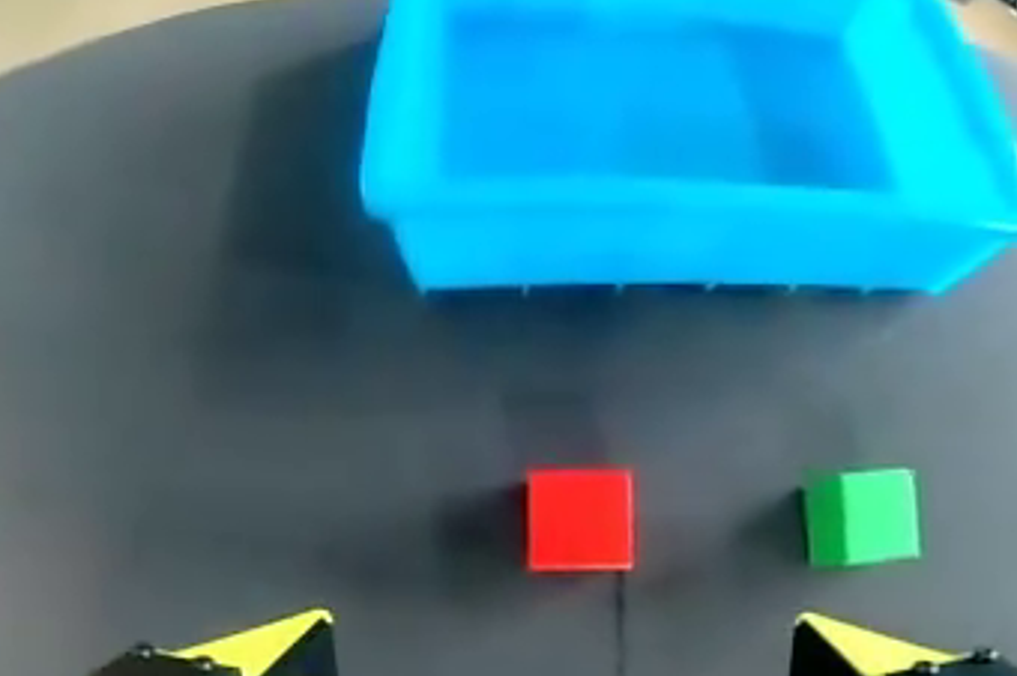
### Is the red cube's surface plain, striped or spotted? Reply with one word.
Plain

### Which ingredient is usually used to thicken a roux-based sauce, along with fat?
Flour

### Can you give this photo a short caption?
Two cubes and a blue bin

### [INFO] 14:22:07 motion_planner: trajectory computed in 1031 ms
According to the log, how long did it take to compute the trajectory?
1031 ms

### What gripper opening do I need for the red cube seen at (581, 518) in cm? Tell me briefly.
3.2cm

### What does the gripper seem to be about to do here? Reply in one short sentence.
It seems to be getting ready to pick up cubes and put them in the blue bin.

